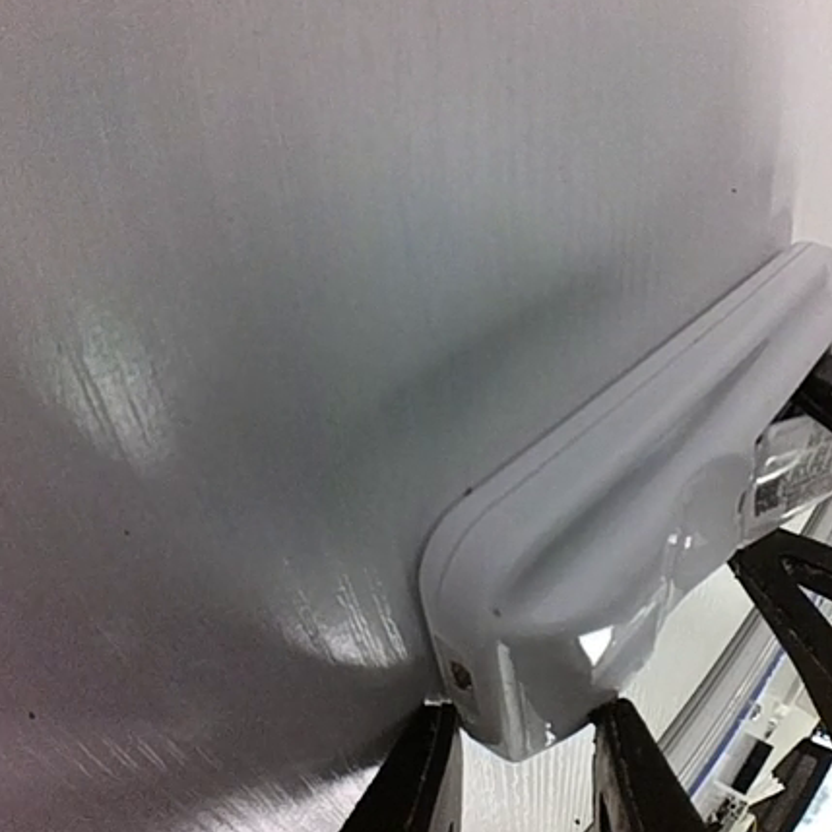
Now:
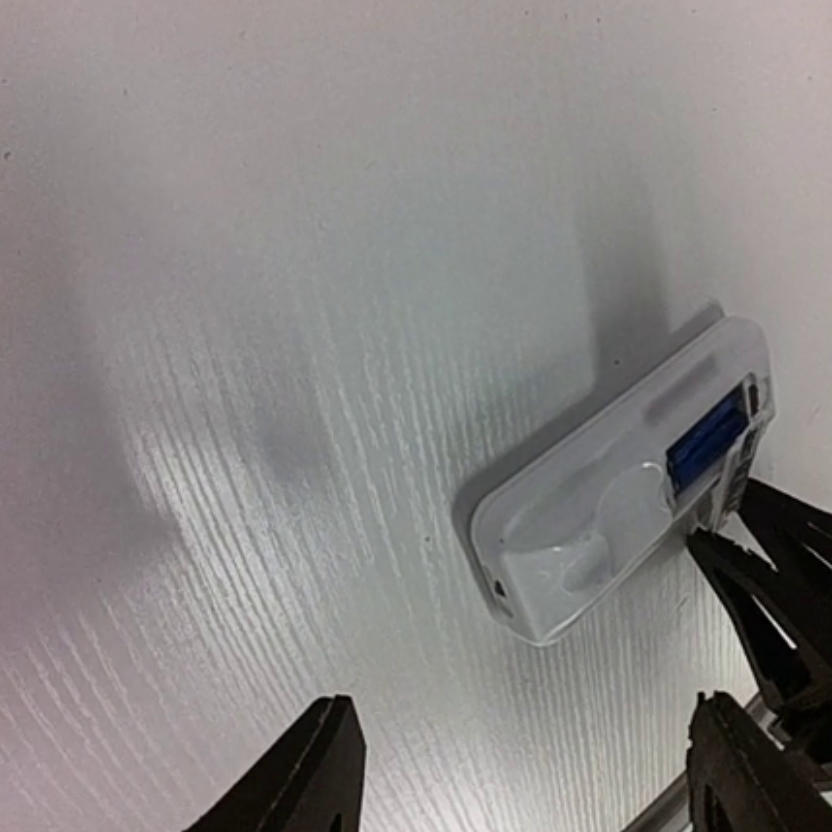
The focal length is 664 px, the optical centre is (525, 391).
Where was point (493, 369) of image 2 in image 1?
[602, 174]
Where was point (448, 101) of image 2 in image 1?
out of view
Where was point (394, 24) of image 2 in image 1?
out of view
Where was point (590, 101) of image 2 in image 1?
out of view
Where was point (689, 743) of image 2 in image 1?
on the gripper
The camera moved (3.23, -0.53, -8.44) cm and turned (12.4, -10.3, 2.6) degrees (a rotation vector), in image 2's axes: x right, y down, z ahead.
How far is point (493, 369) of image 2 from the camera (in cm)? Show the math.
Match in image 1: (602, 174)
Lens distortion: too large to triangulate
Depth by eye ≈ 16.8 cm
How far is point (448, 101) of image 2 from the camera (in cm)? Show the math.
Match in image 1: out of view, so can't triangulate
Depth by eye ≈ 14.8 cm
